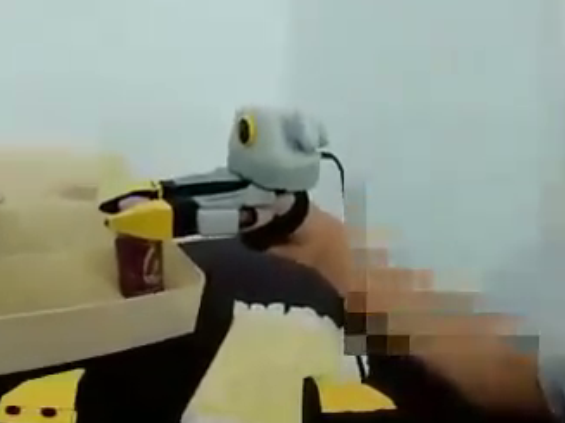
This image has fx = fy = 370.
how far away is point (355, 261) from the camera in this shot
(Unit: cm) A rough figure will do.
approx. 34 cm
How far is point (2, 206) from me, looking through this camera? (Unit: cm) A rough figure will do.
approx. 27 cm
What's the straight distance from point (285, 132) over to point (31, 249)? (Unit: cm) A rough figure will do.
approx. 26 cm
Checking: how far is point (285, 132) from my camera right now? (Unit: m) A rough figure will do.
approx. 0.29 m
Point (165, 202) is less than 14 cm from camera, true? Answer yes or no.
no
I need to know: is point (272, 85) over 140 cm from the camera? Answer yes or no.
no
